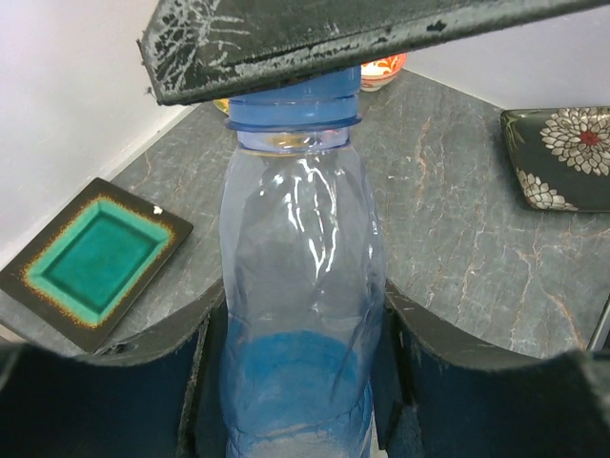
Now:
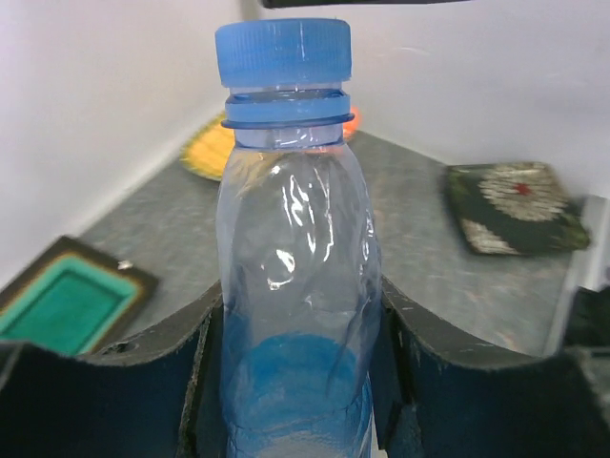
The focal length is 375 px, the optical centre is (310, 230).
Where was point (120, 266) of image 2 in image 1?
[153, 211]
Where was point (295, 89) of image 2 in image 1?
moved
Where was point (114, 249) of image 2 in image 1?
[147, 193]
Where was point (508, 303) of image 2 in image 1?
[562, 264]
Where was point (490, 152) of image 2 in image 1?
[554, 94]
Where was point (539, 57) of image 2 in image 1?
out of view
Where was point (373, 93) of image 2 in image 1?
hidden
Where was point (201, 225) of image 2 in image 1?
hidden
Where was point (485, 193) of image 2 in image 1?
[545, 141]
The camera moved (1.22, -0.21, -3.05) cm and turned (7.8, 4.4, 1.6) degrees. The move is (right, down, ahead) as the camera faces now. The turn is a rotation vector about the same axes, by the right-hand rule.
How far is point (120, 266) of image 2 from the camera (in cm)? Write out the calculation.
Same point in image 1: (153, 211)
Lens distortion: small
Corrected for the turn = (153, 211) rotated by (-7.8, -4.4, -1.6) degrees = (118, 267)
Shift in x = 118 - 120 = -2 px, too small to triangulate
Estimated depth ~ 56.6 cm
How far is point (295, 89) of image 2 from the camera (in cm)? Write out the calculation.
Same point in image 1: it moved, so can't triangulate
Estimated depth ~ 8.0 cm
